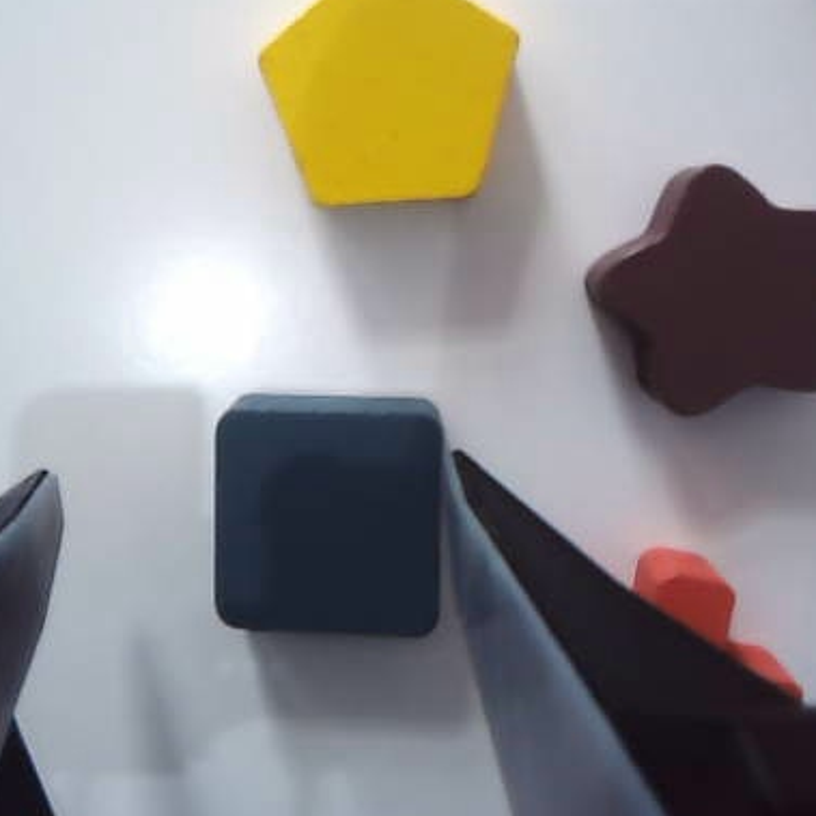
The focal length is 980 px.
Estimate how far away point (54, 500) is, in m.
0.135
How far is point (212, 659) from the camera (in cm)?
16.1
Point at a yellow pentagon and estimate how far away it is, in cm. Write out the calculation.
Location: (386, 80)
Edge pixels: (281, 30), (487, 160)
Size in pixels = √((487 - 281)² + (160 - 30)²) = 244 px
Real size ≈ 3.3 cm
Depth = focal length · real size / size in pixels = 980 · 3.3 / 244 = 13.3 cm
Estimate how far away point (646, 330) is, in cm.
13.3
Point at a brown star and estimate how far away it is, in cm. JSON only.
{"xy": [726, 287], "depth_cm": 13.1}
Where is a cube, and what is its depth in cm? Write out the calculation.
Location: (332, 515)
Edge pixels: (325, 634), (333, 398)
Size in pixels = √((333 - 325)² + (634 - 398)²) = 236 px
Real size ≈ 3.4 cm
Depth = focal length · real size / size in pixels = 980 · 3.4 / 236 = 14.1 cm
